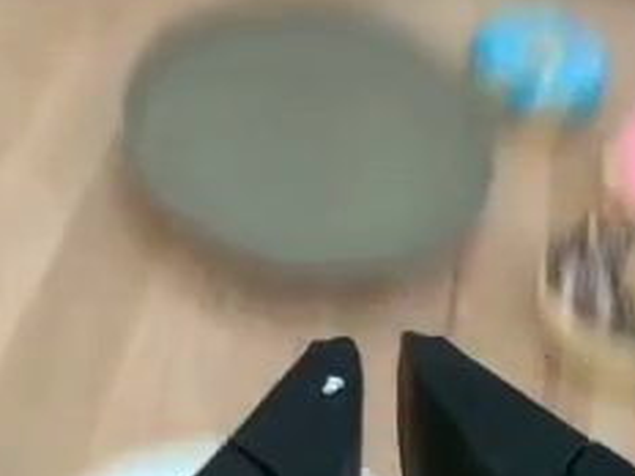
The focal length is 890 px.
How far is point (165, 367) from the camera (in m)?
0.387
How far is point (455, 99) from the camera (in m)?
0.494
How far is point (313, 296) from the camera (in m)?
0.423
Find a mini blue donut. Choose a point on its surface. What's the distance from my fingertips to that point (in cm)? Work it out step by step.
Where the fingertips would meet: at (371, 357), depth ≈ 11.0 cm
Mini blue donut: at (535, 45), depth ≈ 53.0 cm
Forward = object depth - fingertip depth = 53.0 - 11.0 = 42.0 cm
Right of the fingertips ≈ 13.7 cm
Down from the fingertips ≈ -11.4 cm
Total distance = √(forward² + right² + down²) = √(42.0² + 13.7² + (-11.4)²) = 45.6 cm
